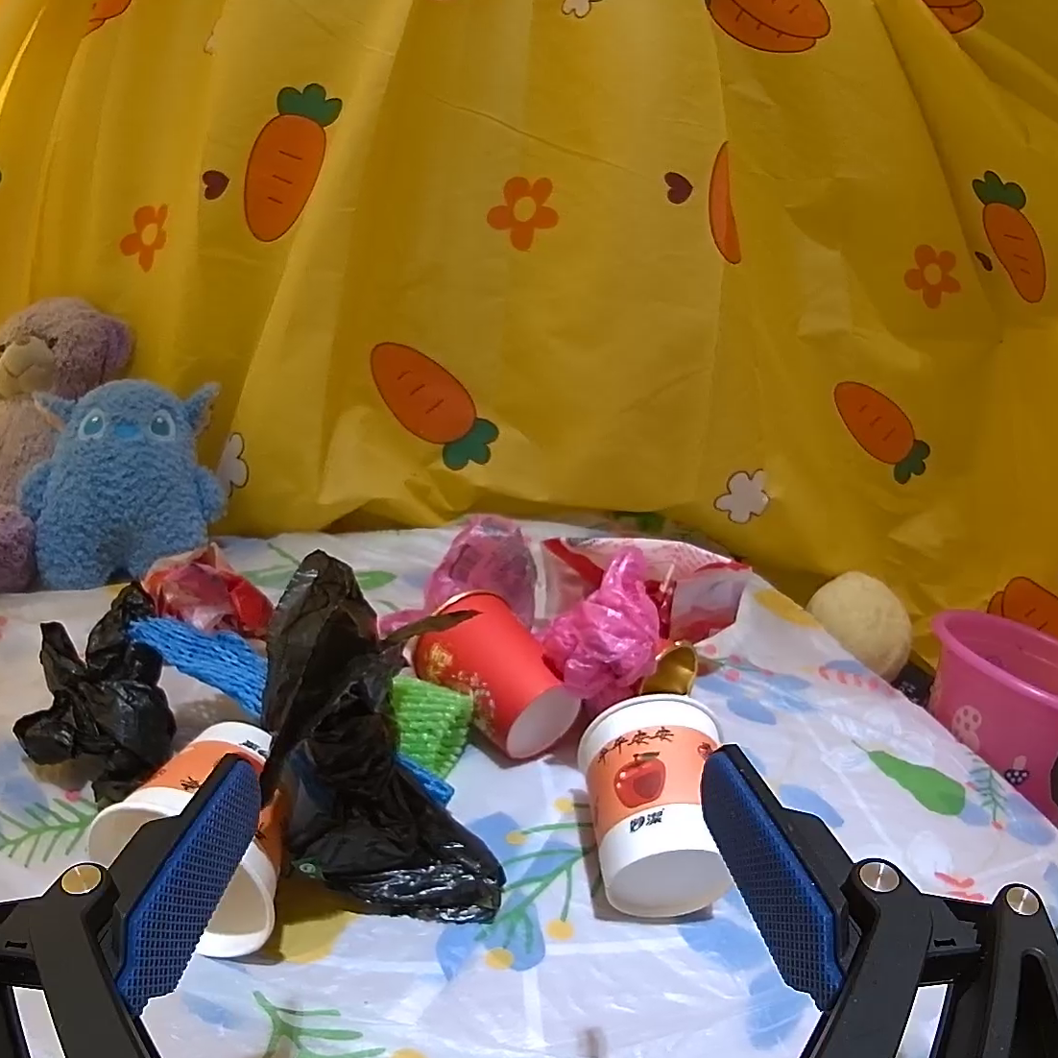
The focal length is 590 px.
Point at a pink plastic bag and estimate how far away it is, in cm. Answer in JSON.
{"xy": [605, 629], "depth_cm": 27.0}
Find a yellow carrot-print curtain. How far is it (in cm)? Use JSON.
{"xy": [586, 278], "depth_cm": 48.2}
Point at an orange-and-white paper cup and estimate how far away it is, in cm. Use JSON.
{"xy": [241, 906], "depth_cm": 16.3}
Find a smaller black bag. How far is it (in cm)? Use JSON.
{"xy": [101, 706], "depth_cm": 23.4}
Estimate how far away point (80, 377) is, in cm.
48.4
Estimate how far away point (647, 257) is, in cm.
44.9
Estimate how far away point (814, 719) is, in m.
0.363
